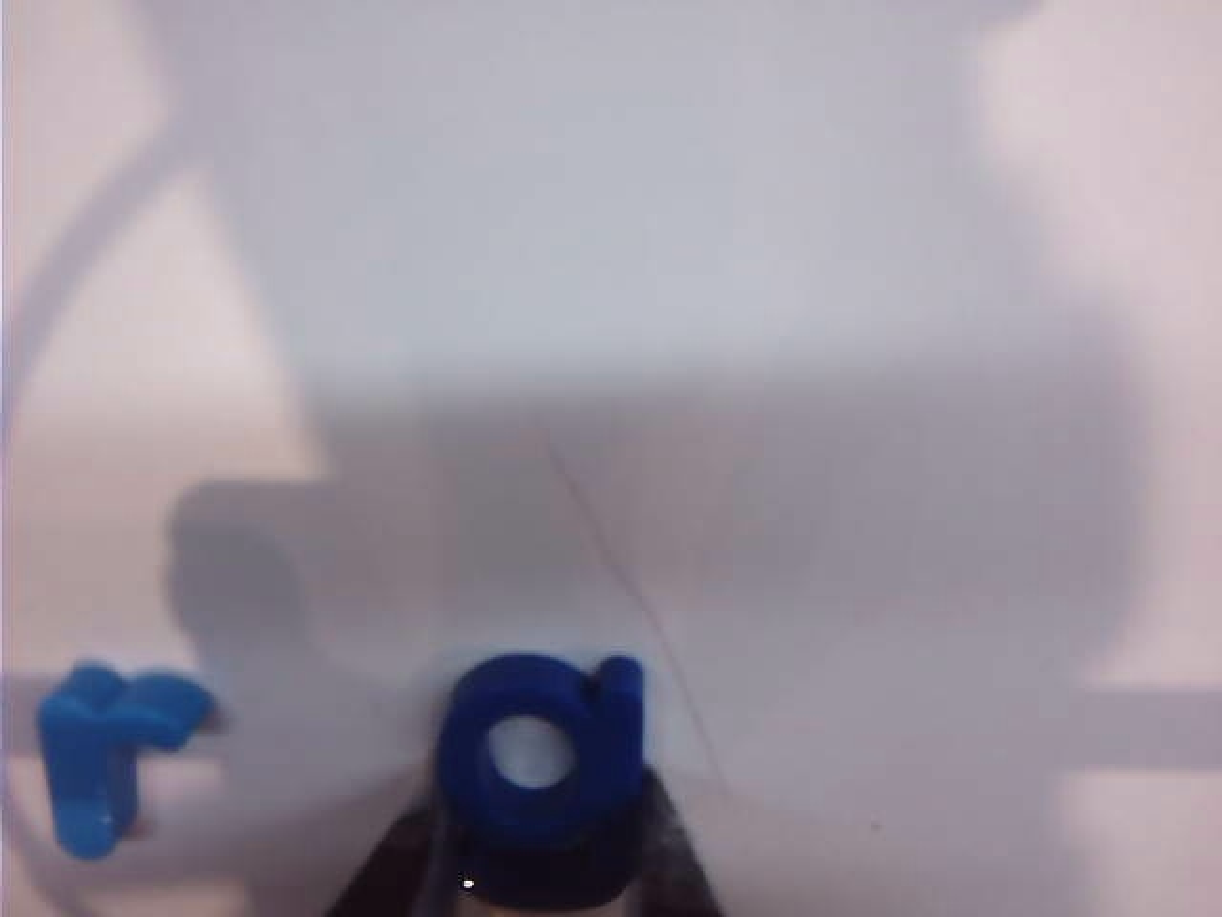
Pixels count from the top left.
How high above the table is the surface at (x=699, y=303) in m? Its height is 0.000 metres.
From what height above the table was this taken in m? The camera is at 0.082 metres.
